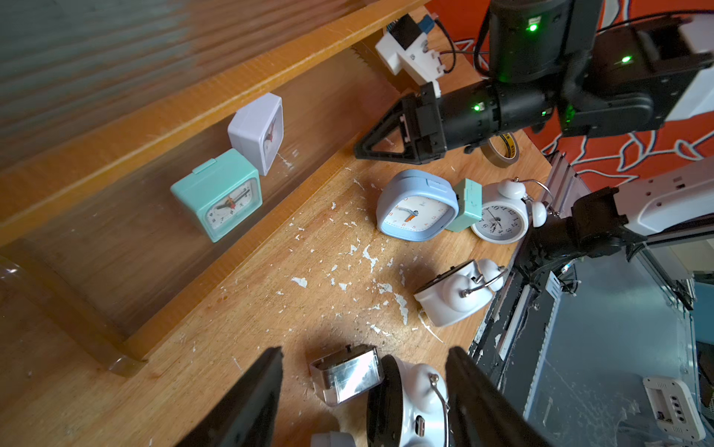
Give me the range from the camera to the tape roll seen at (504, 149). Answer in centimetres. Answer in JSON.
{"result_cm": 54.7}
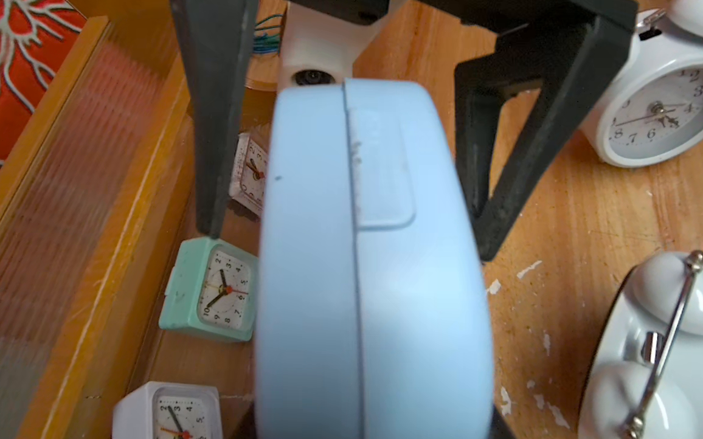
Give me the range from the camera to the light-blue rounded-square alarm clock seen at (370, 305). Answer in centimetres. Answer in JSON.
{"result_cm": 6.9}
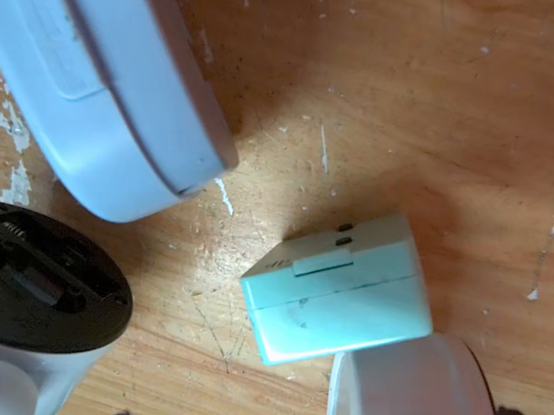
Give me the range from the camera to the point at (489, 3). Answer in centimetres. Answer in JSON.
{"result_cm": 16.2}
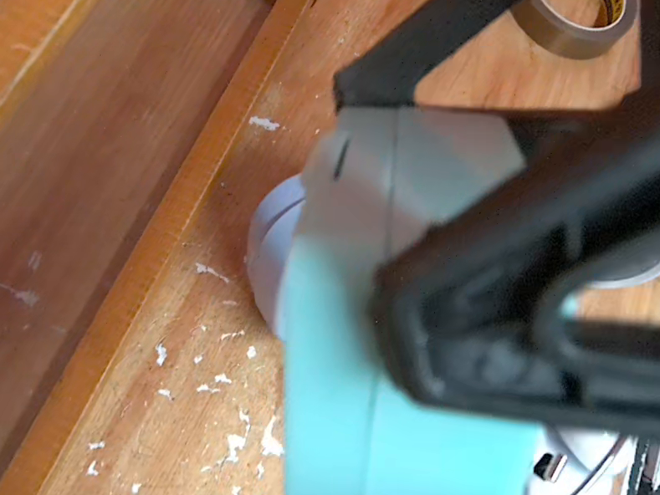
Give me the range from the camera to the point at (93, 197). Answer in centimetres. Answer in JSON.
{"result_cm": 31.0}
